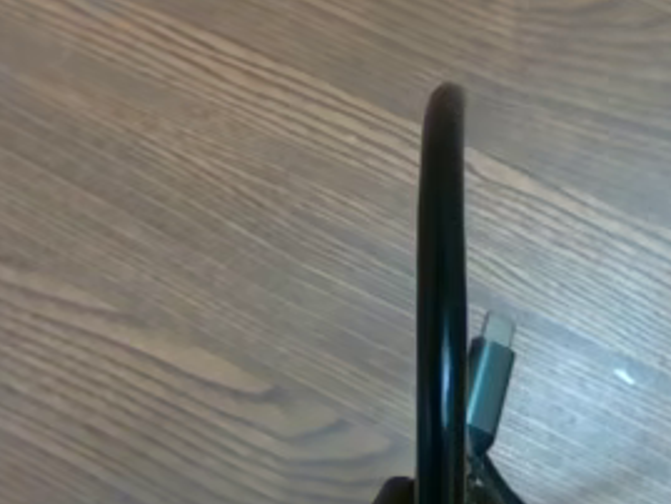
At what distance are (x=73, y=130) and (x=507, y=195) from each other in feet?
0.806

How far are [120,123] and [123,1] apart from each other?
2.98 inches

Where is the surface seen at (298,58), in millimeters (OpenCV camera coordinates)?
(-20, -110, 469)

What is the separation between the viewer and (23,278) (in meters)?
0.464

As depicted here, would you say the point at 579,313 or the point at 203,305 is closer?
the point at 579,313

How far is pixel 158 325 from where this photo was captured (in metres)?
0.448

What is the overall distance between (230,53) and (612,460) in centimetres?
30.6

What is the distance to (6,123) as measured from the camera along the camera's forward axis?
1.589 ft

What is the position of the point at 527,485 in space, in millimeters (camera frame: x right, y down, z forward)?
(98, 118, 404)

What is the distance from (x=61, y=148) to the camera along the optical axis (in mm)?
477

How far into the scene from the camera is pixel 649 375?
406 millimetres

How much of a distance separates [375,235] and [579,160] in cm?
12.0

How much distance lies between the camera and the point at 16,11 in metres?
0.499

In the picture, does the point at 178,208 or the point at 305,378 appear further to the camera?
the point at 178,208

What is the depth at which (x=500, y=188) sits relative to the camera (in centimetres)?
43.7

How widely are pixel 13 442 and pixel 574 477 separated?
0.290m

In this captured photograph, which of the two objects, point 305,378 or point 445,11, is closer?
point 305,378

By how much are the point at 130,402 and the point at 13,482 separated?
0.070 m

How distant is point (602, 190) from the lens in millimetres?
428

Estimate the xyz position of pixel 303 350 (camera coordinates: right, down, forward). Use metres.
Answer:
(-0.016, 0.052, 0.434)

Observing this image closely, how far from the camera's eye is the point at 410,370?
0.424m
